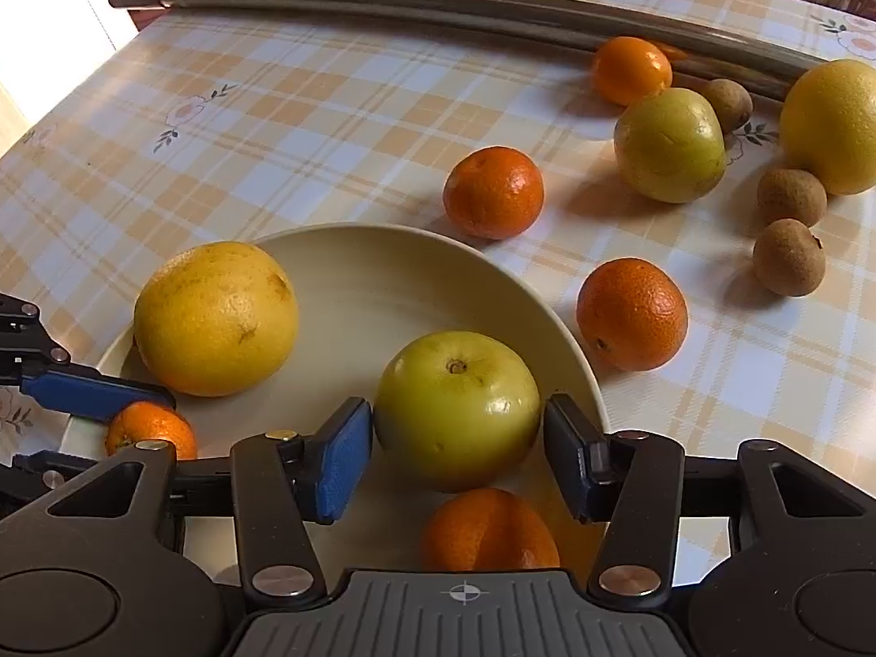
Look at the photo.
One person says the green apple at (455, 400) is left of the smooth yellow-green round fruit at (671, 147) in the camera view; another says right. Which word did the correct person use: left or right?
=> left
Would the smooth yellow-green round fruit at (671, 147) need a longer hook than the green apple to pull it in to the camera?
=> yes
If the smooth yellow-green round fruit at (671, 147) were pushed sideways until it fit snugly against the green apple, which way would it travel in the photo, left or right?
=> left
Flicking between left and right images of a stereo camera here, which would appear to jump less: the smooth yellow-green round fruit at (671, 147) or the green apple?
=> the smooth yellow-green round fruit
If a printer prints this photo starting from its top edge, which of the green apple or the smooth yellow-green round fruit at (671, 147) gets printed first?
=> the smooth yellow-green round fruit
